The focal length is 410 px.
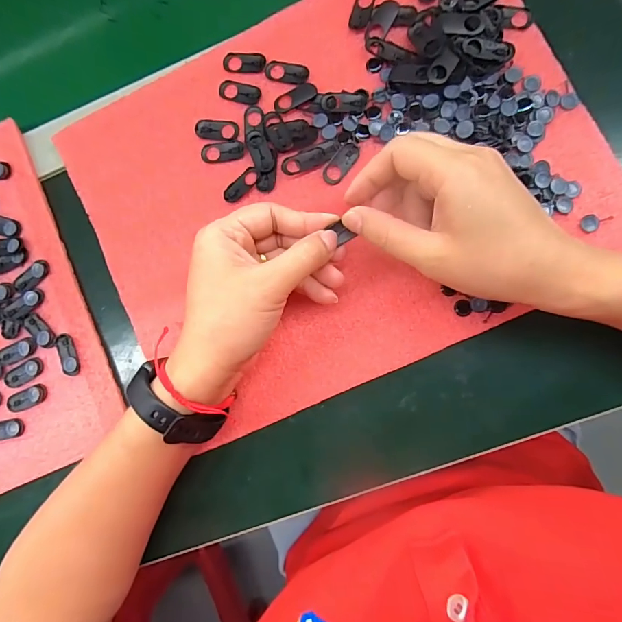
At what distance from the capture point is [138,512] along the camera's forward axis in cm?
25.7

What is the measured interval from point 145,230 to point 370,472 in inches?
9.25

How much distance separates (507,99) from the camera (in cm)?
27.4

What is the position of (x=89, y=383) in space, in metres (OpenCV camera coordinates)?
(-0.163, 0.053, 0.301)

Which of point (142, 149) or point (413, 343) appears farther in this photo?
point (142, 149)

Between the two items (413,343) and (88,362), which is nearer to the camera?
(413,343)

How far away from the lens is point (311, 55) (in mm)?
290

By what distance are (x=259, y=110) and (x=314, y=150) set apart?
51 mm

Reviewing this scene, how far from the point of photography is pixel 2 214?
313 millimetres

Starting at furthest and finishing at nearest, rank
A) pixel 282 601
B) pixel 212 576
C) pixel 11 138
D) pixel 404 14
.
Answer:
pixel 212 576 > pixel 11 138 > pixel 404 14 > pixel 282 601

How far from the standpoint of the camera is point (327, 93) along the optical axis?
287 mm

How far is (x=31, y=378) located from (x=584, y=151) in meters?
0.418

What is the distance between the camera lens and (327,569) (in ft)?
0.849

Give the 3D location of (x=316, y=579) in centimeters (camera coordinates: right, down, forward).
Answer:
(0.3, 16.5, 25.6)

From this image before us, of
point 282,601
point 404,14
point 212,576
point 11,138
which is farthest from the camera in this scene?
point 212,576

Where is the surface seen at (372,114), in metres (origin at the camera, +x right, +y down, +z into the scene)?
(0.043, -0.136, 0.285)

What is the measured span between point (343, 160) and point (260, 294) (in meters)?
0.126

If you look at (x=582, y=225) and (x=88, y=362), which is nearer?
(x=582, y=225)

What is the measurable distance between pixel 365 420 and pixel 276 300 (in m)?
0.116

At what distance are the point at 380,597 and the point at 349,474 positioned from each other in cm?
7.7

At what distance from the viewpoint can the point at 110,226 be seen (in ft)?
0.991

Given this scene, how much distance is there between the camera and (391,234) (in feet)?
0.741

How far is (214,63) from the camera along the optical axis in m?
0.296
